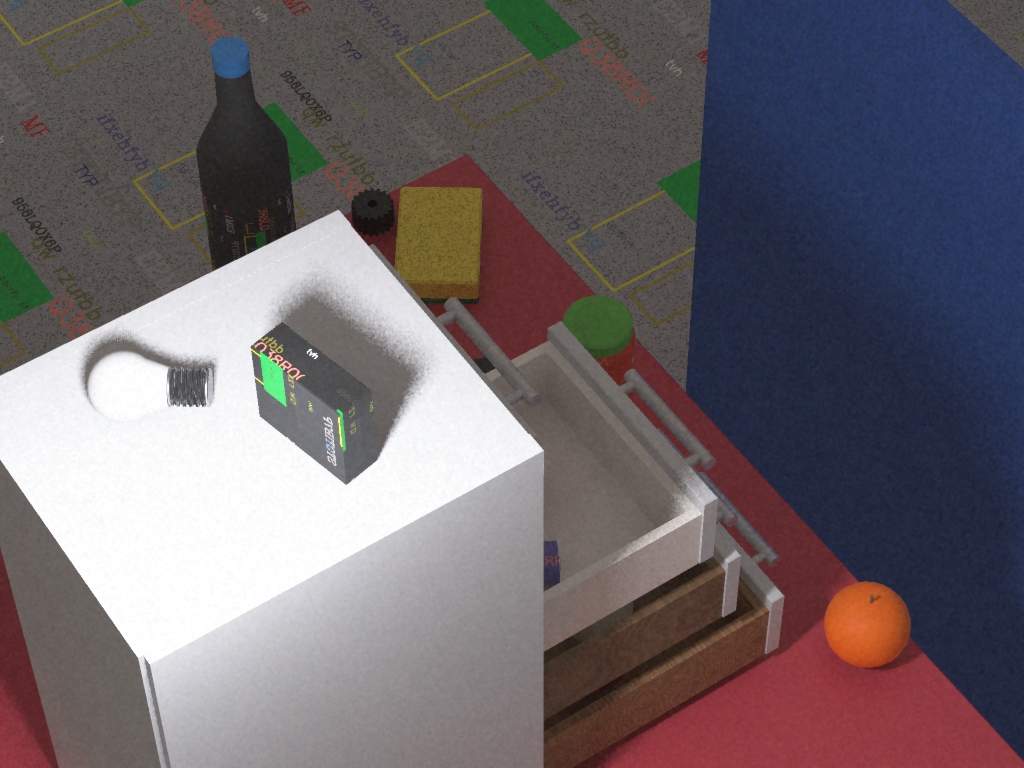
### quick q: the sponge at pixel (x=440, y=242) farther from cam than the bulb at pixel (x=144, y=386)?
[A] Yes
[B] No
A

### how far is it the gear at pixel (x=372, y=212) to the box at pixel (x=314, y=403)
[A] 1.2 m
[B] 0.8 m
B

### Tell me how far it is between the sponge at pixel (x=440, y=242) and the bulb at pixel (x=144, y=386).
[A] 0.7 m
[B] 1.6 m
A

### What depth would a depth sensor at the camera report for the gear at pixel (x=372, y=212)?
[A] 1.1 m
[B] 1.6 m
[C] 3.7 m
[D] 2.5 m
D

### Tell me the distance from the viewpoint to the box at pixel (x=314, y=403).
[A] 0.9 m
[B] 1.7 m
B

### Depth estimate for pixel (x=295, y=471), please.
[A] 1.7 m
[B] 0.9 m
A

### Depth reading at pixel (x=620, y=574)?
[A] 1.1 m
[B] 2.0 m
B

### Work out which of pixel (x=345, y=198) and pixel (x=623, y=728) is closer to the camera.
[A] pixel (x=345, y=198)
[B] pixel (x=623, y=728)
B

